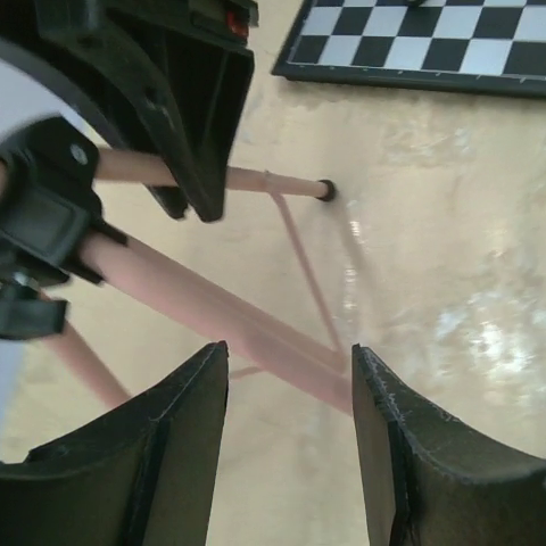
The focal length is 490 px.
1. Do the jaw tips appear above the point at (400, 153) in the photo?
No.
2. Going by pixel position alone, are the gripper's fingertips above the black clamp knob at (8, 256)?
No.
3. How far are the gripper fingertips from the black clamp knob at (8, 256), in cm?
9.3 cm.
